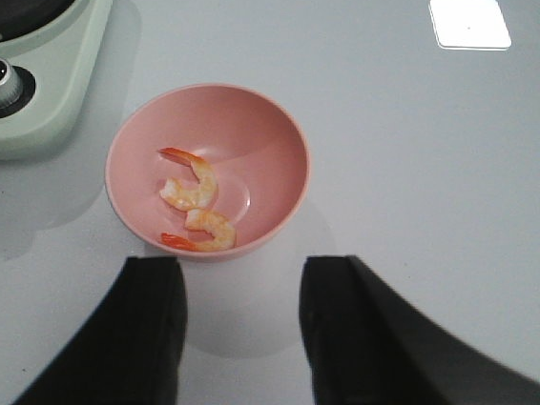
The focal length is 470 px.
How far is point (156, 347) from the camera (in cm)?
8.1
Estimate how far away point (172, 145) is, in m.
0.361
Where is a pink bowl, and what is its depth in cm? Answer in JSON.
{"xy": [227, 124], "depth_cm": 35.9}
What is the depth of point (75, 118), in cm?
36.7
